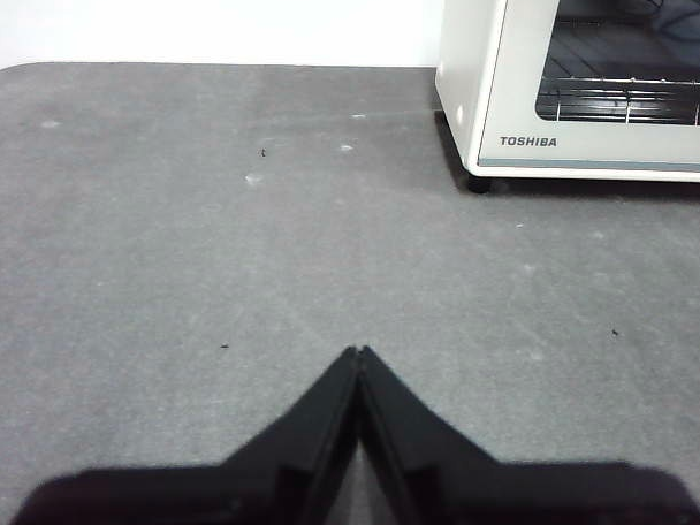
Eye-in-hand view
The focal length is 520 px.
between the surface at (291, 237) and the surface at (526, 302) which is further from camera surface at (291, 237)
Nearer to camera: the surface at (645, 350), or the surface at (571, 273)? surface at (645, 350)
Camera-to-surface at (411, 13) range, in m? Round it. Number only. 0.64
closer one? the surface at (136, 395) / the surface at (594, 253) surface at (136, 395)
